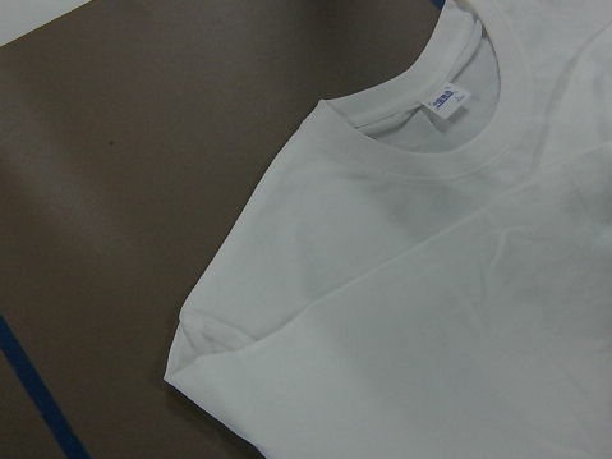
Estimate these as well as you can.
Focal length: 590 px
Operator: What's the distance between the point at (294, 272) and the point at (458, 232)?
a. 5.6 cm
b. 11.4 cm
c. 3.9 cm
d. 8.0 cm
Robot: b. 11.4 cm
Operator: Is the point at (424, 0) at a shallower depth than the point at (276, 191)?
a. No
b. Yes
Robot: a. No
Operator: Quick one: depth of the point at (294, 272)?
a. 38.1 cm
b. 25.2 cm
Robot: a. 38.1 cm
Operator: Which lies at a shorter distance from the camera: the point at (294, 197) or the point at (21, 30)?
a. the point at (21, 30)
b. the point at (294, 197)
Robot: b. the point at (294, 197)
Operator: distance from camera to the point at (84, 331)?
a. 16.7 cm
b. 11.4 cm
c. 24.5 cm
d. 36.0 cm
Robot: d. 36.0 cm
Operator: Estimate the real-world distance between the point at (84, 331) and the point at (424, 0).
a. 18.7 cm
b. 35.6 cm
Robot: b. 35.6 cm
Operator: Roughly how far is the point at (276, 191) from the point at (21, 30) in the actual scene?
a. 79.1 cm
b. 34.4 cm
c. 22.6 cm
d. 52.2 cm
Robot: b. 34.4 cm
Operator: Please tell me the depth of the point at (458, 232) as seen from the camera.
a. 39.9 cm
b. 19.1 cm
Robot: a. 39.9 cm
